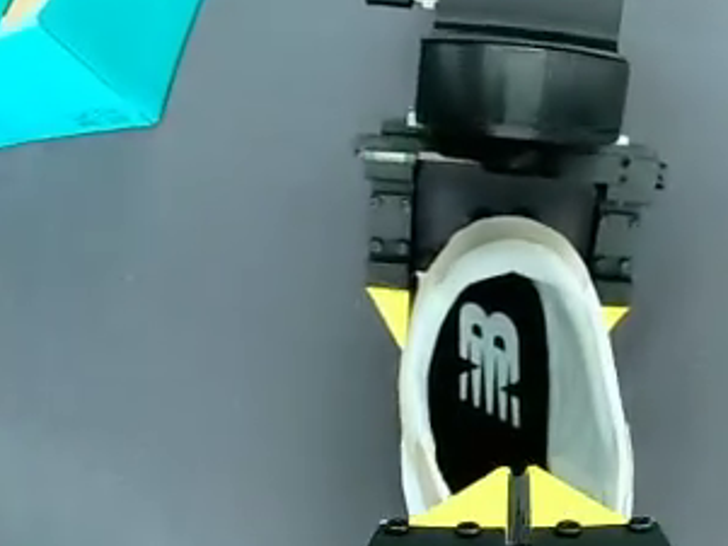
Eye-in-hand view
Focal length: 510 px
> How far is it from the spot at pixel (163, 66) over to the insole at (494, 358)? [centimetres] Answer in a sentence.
The estimated distance from the insole at (494, 358) to the spot at pixel (163, 66) is 29.2 centimetres.
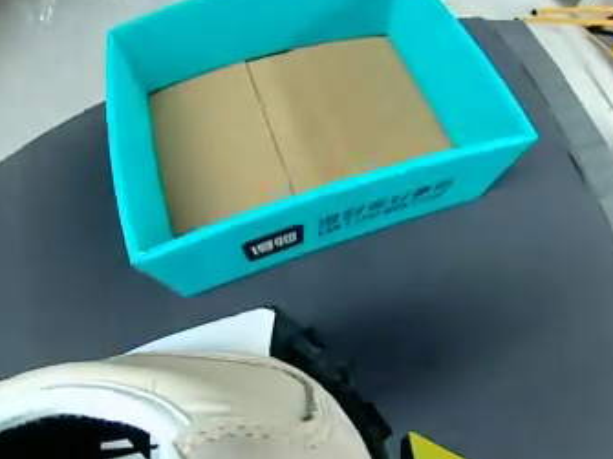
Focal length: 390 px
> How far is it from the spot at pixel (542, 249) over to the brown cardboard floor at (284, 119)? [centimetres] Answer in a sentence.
The estimated distance from the brown cardboard floor at (284, 119) to the spot at pixel (542, 249) is 36.3 centimetres.
